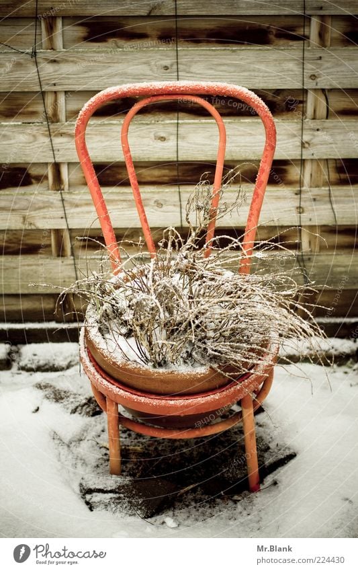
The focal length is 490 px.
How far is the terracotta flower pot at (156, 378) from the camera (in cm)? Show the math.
Edges: (84, 338), (227, 383)
Physical size ≈ 37.8 cm
Size in pixels = √((227 − 84)² + (383 − 338)²) = 150 px
Depth = focal length × physical size / size in pixels = 490 × 37.8 / 150 = 123.5 cm
